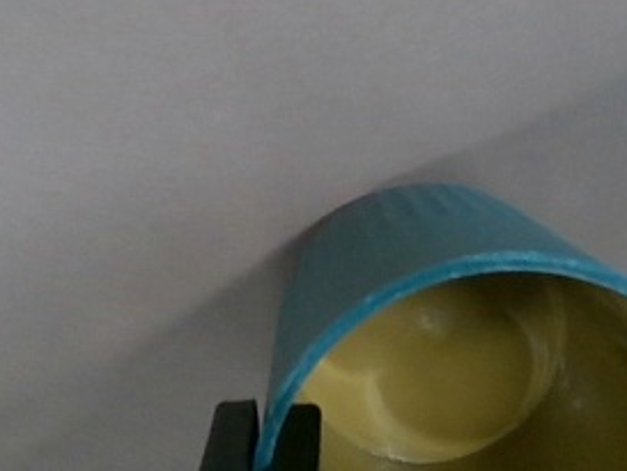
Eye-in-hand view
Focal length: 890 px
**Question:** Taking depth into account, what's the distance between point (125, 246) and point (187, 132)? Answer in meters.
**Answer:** 0.034 m

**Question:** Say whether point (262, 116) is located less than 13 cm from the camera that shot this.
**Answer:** no

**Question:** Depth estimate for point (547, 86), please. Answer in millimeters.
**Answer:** 231 mm

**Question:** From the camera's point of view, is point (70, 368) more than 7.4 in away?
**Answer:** yes

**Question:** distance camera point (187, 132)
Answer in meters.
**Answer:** 0.228 m

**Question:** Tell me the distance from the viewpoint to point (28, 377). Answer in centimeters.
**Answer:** 24.0 cm

